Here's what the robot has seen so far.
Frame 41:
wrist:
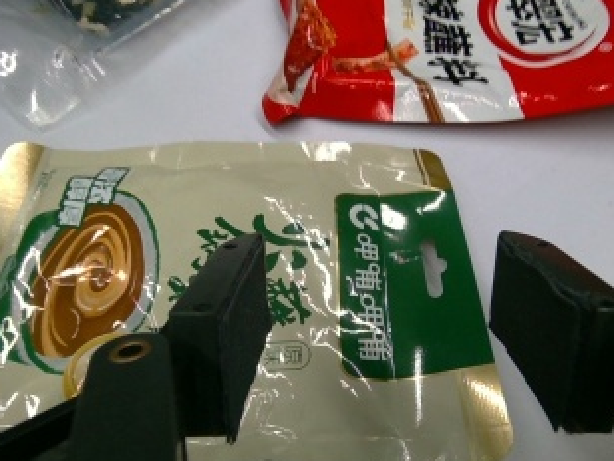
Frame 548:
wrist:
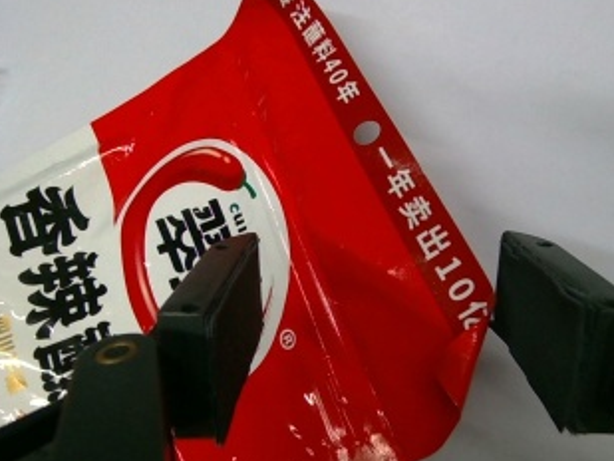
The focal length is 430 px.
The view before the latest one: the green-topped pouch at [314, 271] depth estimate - 6.1 inches
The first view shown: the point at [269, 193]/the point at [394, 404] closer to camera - The point at [394, 404]
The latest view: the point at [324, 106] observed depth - 5.2 inches
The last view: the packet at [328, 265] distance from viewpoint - 4.6 inches
